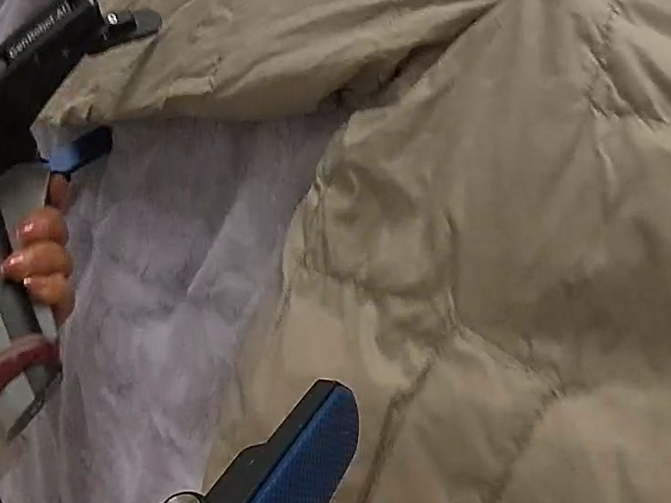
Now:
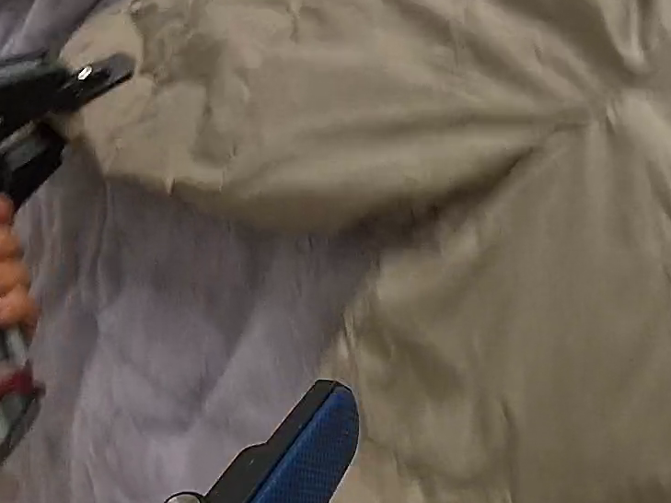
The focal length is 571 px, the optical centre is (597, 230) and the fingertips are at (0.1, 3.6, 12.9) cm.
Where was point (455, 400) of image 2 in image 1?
[408, 220]
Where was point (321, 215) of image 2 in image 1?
[299, 92]
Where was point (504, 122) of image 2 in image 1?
out of view
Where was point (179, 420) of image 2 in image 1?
[164, 306]
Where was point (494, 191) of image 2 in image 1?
[445, 47]
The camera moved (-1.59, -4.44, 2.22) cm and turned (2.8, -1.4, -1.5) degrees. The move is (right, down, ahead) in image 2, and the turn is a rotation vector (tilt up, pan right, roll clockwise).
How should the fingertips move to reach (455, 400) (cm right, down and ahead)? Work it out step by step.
In image 1: (408, 220)
Lens distortion: small
Without the rotation = (408, 220) rotated by (-2.8, 1.4, 1.5) degrees = (423, 243)
Parallax in y = 243 - 400 = -157 px
Pixels from centre = 243 - 230 = 13 px
Depth = (focal length × move down - pixels from centre × move ahead) / parallax = (571 × (-4.44) - 13 × 2.22) / (-157) = (-2535.24 - 28.86) / (-157) = -2564.1 / (-157) = 16.3 cm
Right of the camera ≈ -4.3 cm
Down from the camera ≈ 5.1 cm
Offset = (right, down, depth) - fingertips = (-4.3, 5.1, 16.3) - (0.1, 3.6, 12.9) = (-4.4, 1.5, 3.4) cm
Between the fingers? no
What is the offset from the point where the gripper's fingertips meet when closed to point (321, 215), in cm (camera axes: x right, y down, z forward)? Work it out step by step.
In image 1: (299, 92)
Lens distortion: too large to triangulate
Estimated depth ≈ 18.7 cm
Right of the camera ≈ -9.9 cm
Down from the camera ≈ -0.6 cm
Offset = (right, down, depth) - fingertips = (-9.9, -0.6, 18.7) - (0.1, 3.6, 12.9) = (-10.0, -4.2, 5.8) cm
Between the fingers? no
